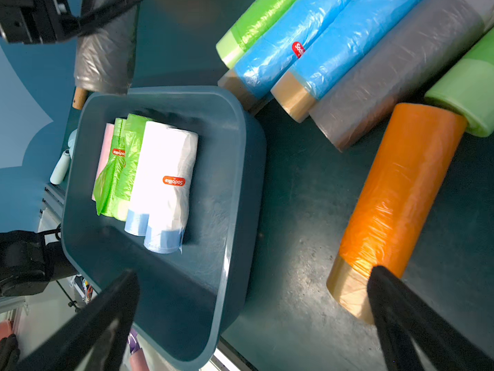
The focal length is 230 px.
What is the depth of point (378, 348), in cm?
19.1
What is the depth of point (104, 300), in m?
0.076
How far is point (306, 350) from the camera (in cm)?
22.1
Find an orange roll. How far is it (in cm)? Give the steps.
Position in the image: (424, 132)
Endpoints: (348, 309), (434, 107)
Size in the image = sqrt((434 - 348)^2 + (309 - 107)^2) = 220 px
Actual size: about 14.4 cm
Distance = focal length * actual size / size in the image = 230 * 14.4 / 220 = 15.1 cm
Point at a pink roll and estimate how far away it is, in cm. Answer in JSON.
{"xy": [105, 148], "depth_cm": 40.0}
